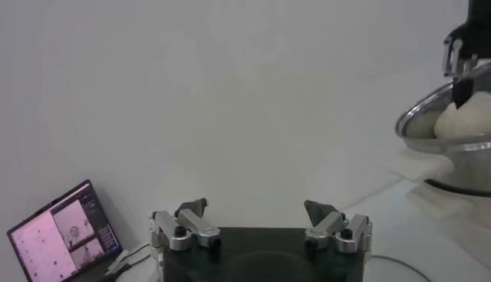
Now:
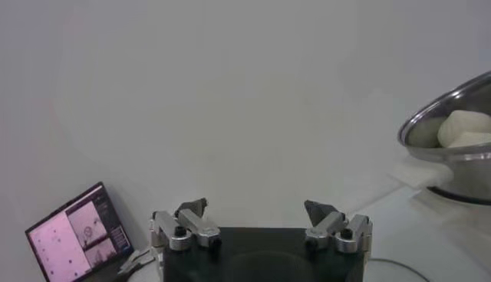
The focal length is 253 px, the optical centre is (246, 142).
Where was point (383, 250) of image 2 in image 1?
[381, 245]
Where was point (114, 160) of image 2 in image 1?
[102, 157]
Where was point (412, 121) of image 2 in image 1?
[409, 114]
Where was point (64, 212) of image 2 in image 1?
[48, 212]
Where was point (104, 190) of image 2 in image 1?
[92, 188]
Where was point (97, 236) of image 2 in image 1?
[84, 236]
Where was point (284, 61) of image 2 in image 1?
[277, 55]
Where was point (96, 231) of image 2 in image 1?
[82, 230]
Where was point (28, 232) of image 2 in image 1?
[9, 233]
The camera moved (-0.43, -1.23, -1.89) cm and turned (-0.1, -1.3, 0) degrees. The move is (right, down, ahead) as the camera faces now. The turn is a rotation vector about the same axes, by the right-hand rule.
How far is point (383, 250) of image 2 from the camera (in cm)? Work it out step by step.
In image 1: (381, 245)
Lens distortion: small
Corrected for the turn = (381, 245) rotated by (0.1, 1.3, 0) degrees = (388, 246)
Shift in x = 388 - 383 = 5 px, too small to triangulate
Estimated depth ~ 51.2 cm
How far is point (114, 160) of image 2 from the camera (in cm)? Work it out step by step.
In image 1: (102, 157)
Lens distortion: small
Corrected for the turn = (102, 157) rotated by (0.1, 1.3, 0) degrees = (110, 156)
Shift in x = 110 - 114 = -4 px, too small to triangulate
Estimated depth ~ 75.8 cm
